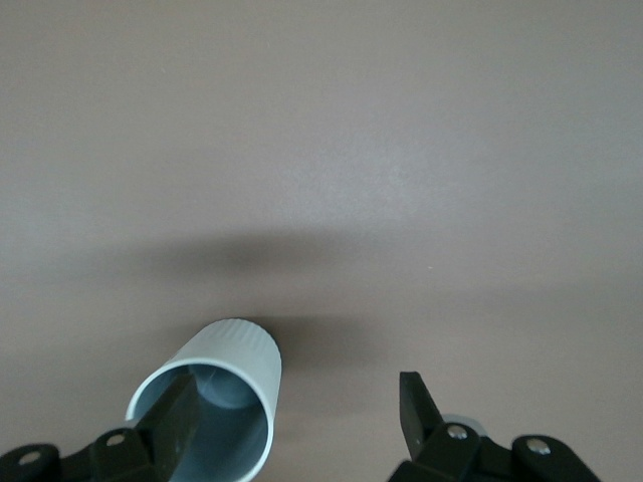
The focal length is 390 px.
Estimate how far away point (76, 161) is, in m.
0.30
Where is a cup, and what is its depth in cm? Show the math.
Pixel: (233, 358)
Edges: (175, 356), (266, 459)
Span in pixels = √((266 - 175)² + (459 - 356)²) = 137 px
Physical span ≈ 7.7 cm
Distance = focal length × physical span / span in pixels = 390 × 7.7 / 137 = 21.9 cm
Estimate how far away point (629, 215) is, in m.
0.32
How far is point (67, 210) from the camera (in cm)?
30.4
